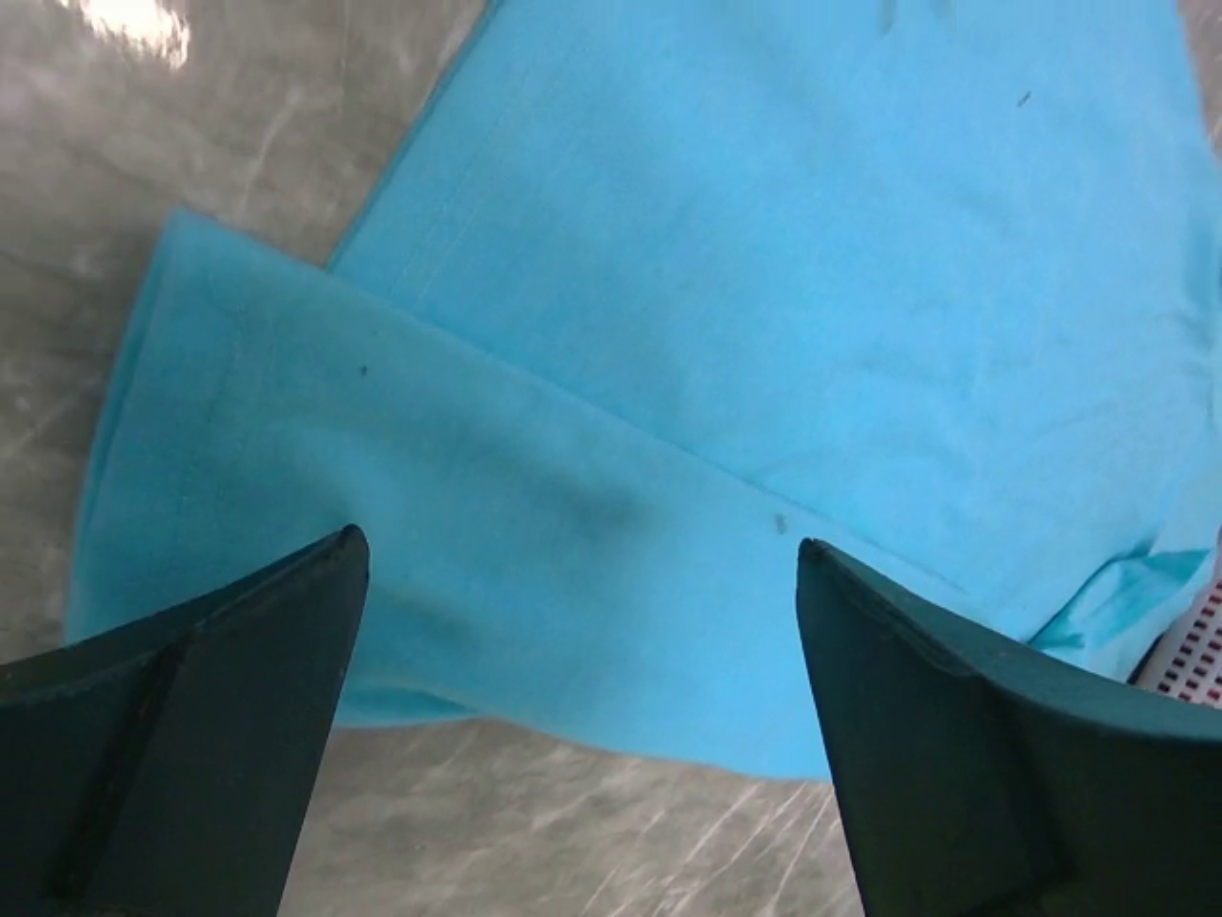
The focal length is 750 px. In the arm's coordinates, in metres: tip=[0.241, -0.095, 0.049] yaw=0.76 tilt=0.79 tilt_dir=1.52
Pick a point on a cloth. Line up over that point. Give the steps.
Cloth: at (715, 285)
Going straight down, the gripper lands at: (484, 485)
Gap right in the image ≈ 0.070 m
Gap up in the image ≈ 0.043 m
Image right, in the arm's axes = (cos(yaw), sin(yaw)) = (cos(0.76), sin(0.76)) = (0.725, 0.689)
Image up, in the arm's axes = (-sin(yaw), cos(yaw)) = (-0.689, 0.725)
Move = gap right × image right + gap up × image up = 0.070 × (0.725, 0.689) + 0.043 × (-0.689, 0.725) = (0.021, 0.079) m
Target = tip + move = (0.241, -0.095) + (0.021, 0.079) = (0.262, -0.016) m
Length of the move = √(0.021² + 0.079²) = 0.082 m
Lined up to begin with (within 0.02 m)? 0.082 ≥ 0.02, so no
